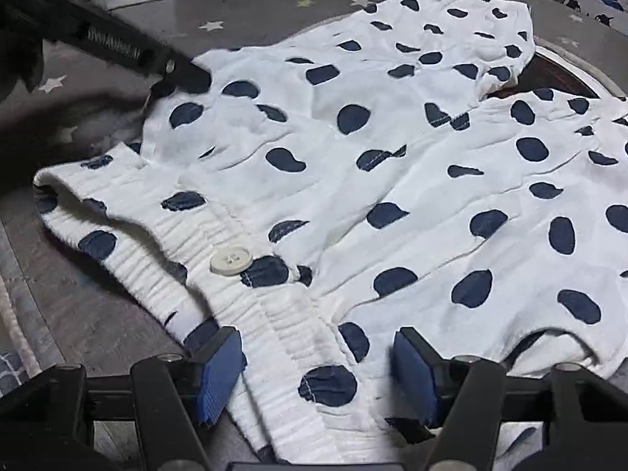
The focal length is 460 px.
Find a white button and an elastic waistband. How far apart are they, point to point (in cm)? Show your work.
White button: pixel (230, 261), depth ≈ 17.2 cm
Elastic waistband: pixel (280, 324), depth ≈ 14.9 cm
Offset across the image ≈ 2.8 cm
Depth offset = 17.2 − 14.9 = 2.3 cm
Distance = √(offset across the image² + depth offset²) = √(2.8² + 2.3²) = 3.6 cm
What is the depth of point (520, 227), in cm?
20.5
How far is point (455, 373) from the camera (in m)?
0.10
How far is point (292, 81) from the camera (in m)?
0.28
